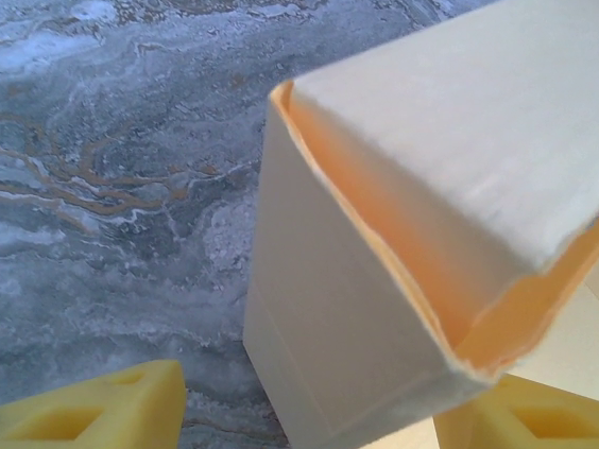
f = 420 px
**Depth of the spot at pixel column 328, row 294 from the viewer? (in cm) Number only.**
6.4

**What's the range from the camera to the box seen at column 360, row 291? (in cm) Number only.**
5.5

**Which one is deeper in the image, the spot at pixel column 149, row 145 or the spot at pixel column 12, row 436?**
spot at pixel column 149, row 145

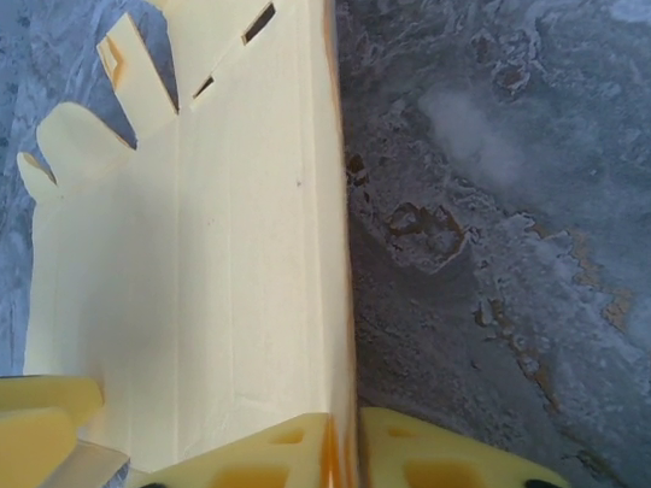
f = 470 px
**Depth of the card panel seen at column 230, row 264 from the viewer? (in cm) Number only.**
16.0

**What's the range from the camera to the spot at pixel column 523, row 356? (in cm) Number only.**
9.4

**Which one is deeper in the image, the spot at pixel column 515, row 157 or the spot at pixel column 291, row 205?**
spot at pixel column 291, row 205

